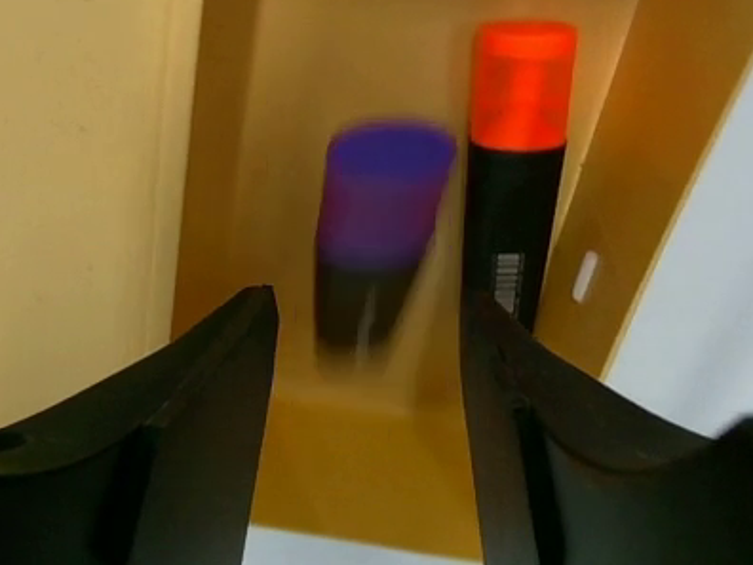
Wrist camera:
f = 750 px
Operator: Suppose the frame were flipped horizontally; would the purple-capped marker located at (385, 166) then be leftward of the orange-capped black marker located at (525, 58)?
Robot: No.
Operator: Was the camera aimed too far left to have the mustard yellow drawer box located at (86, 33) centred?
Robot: No.
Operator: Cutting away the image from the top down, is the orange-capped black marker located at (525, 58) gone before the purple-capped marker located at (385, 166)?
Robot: Yes.
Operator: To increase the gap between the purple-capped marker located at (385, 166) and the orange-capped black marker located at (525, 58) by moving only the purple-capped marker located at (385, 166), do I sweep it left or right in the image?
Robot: Left.
